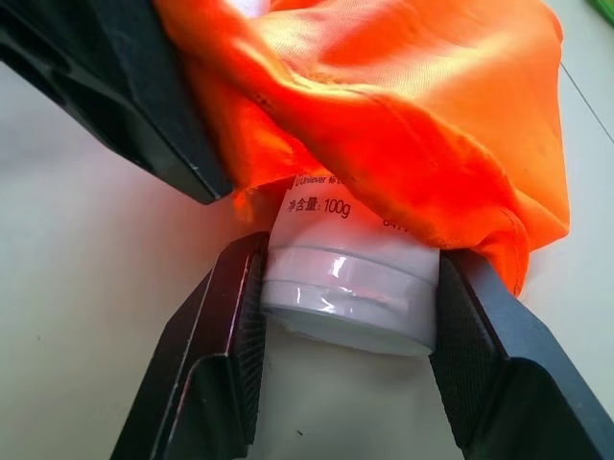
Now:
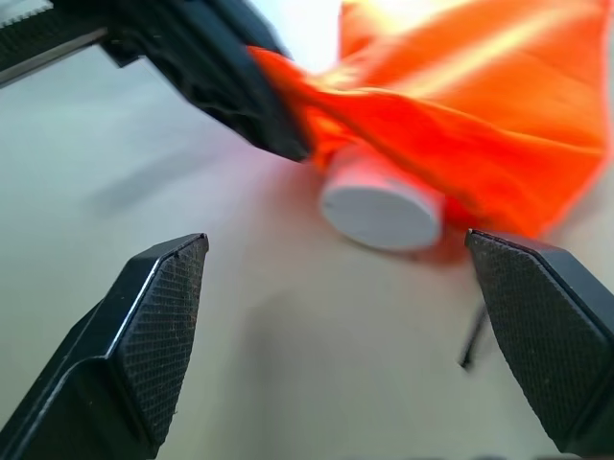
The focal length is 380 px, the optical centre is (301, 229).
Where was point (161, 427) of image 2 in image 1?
on the gripper
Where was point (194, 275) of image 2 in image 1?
on the gripper
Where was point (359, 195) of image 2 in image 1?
moved
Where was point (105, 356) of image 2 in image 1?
on the gripper
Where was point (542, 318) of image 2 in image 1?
on the gripper
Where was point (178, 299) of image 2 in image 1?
on the gripper
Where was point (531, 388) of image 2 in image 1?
on the gripper
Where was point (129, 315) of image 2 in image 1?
on the gripper
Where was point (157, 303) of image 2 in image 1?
on the gripper
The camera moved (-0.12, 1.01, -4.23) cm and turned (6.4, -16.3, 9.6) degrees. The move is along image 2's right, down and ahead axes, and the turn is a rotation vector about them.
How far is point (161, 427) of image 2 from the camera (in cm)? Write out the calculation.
In image 1: it moves with the camera, so can't triangulate
Estimated depth ≈ 6.8 cm
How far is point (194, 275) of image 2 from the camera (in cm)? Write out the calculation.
In image 1: it moves with the camera, so can't triangulate
Estimated depth ≈ 9.1 cm
